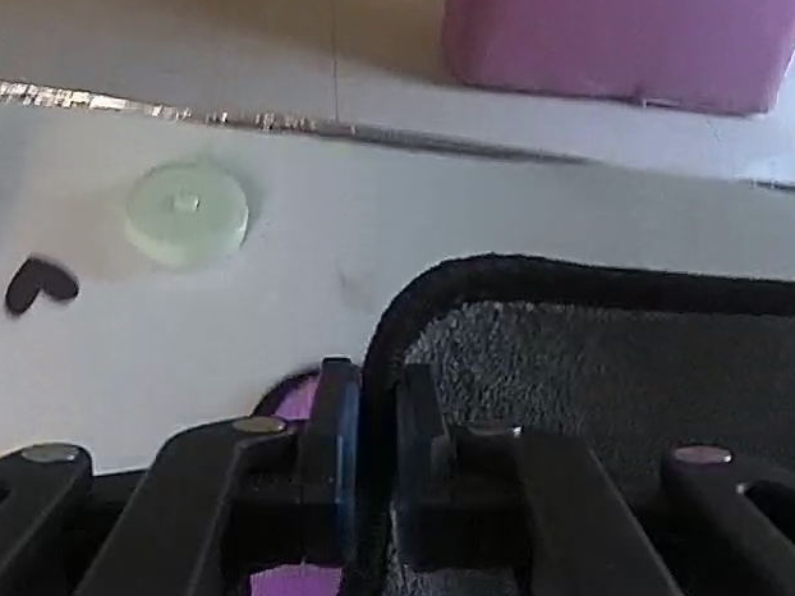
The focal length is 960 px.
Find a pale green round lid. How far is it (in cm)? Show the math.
Pixel: (185, 211)
Opposite edges: (125, 225), (248, 204)
Size in the image = √((248 - 125)² + (225 - 204)²) = 125 px
True size ≈ 5.0 cm
Distance = focal length · true size / size in the image = 960 · 5.0 / 125 = 38.4 cm
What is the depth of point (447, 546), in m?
0.096
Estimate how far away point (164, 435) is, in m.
0.305
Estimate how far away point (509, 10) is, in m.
1.722
